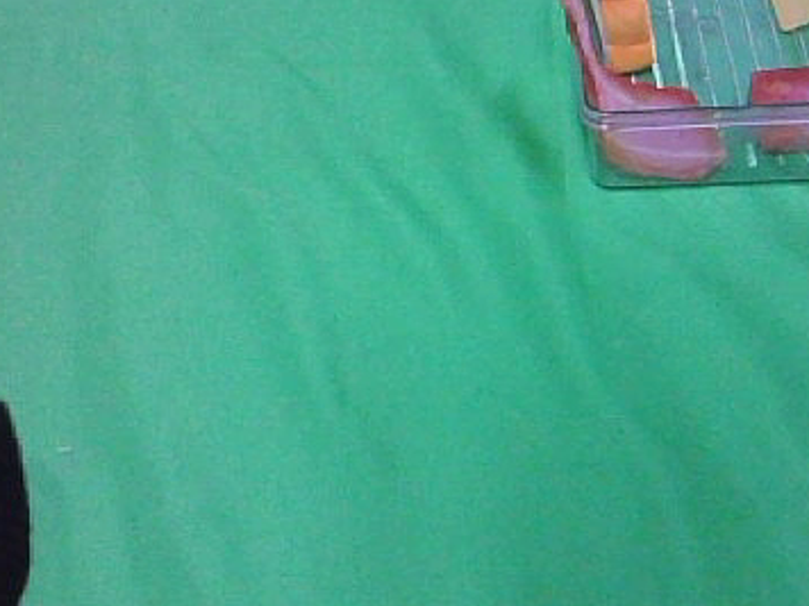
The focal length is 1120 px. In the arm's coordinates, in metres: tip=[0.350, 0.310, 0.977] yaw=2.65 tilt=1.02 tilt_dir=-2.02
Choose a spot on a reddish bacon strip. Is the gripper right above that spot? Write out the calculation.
Reddish bacon strip: at (685, 153)
Spot straight below the gripper: below the image
Error right in the image ≈ 0.074 m
Error up in the image ≈ 0.230 m
Image right, in the arm's axes = (cos(yaw), sin(yaw)) = (cos(2.65), sin(2.65)) = (-0.882, 0.472)
Image up, in the arm's axes = (-sin(yaw), cos(yaw)) = (-0.472, -0.882)
Move = error right × image right + error up × image up = 0.074 × (-0.882, 0.472) + 0.230 × (-0.472, -0.882) = (-0.174, -0.168) m
Target = tip + move = (0.350, 0.310) + (-0.174, -0.168) = (0.176, 0.142) m
Length of the move = √((-0.174)² + (-0.168)²) = 0.242 m
Lined up (within 0.02 m)? 0.242 ≥ 0.02, so no
